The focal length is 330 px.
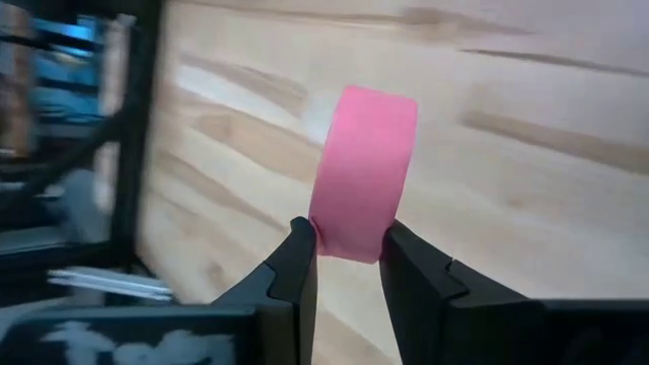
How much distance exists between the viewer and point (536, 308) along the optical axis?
3.9 centimetres

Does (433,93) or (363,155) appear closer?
(363,155)

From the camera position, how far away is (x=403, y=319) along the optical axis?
0.268ft

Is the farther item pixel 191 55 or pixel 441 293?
pixel 191 55

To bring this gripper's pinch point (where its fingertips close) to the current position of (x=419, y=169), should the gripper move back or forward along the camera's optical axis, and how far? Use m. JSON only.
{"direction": "forward", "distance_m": 0.118}

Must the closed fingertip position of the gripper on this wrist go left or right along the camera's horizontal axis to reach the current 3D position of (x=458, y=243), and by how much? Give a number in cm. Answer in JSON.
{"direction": "right", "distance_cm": 7.7}

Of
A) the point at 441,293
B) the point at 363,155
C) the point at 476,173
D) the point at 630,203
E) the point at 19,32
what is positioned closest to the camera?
the point at 441,293

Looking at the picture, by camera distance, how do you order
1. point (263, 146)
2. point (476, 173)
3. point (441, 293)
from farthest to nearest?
1. point (263, 146)
2. point (476, 173)
3. point (441, 293)

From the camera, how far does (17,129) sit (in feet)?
3.737

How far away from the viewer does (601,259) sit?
6.62 inches

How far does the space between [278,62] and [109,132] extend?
0.274m

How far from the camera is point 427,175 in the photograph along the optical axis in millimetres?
224

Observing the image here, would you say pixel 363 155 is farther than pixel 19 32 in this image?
No

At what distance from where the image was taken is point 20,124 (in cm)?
113.8

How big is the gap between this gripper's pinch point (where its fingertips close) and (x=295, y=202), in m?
0.196

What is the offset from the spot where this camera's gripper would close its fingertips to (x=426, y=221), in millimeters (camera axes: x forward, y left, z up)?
(116, -60, -9)

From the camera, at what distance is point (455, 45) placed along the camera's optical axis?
208 millimetres

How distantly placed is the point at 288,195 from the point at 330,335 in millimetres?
127

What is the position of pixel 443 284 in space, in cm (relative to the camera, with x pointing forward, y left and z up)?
(6.5, -2.4, -2.0)

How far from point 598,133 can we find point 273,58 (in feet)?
0.831

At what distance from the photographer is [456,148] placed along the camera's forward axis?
0.210m

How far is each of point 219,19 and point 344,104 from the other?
1.064ft

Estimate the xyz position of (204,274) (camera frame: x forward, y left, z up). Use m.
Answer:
(0.405, 0.146, -0.114)

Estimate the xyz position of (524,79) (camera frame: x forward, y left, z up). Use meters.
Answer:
(0.185, -0.114, 0.058)

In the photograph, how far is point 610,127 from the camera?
16.3 cm

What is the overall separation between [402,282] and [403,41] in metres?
0.196
